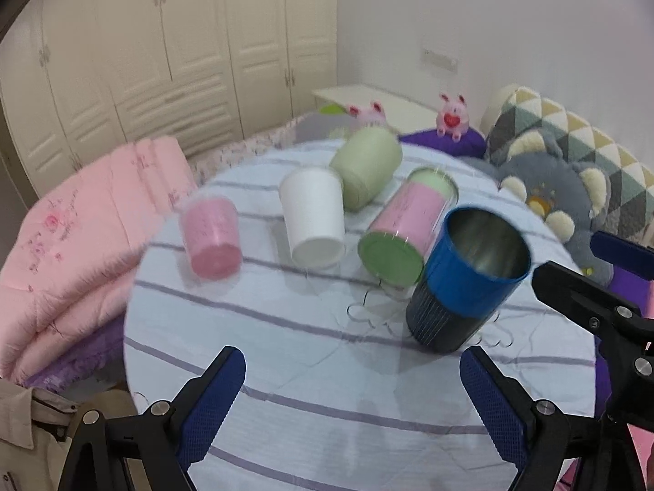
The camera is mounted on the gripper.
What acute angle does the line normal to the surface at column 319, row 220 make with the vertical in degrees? 17°
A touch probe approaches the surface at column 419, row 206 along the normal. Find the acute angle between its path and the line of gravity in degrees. 6°
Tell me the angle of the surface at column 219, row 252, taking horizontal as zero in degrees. 84°
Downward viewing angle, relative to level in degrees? 45°
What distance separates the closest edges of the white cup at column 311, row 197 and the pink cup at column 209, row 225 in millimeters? 47mm
